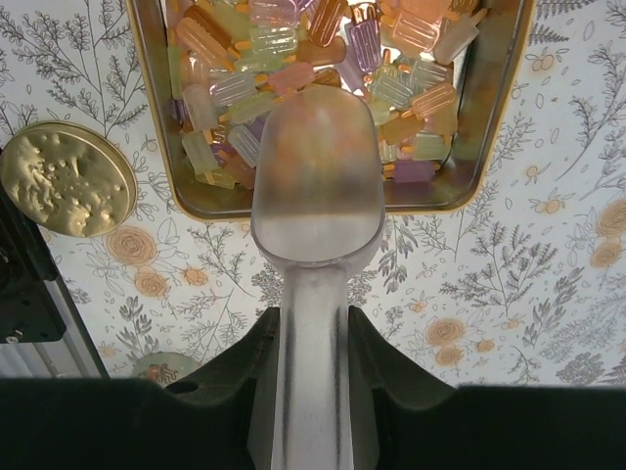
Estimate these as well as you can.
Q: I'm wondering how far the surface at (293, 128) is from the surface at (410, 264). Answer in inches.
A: 8.8 in
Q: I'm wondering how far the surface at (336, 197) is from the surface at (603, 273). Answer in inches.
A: 14.5 in
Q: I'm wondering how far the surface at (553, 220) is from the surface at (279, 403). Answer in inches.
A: 12.3 in
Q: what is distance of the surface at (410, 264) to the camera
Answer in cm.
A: 34.5 cm
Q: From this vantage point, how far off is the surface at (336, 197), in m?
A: 0.142 m
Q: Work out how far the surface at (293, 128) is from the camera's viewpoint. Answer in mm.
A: 155 mm
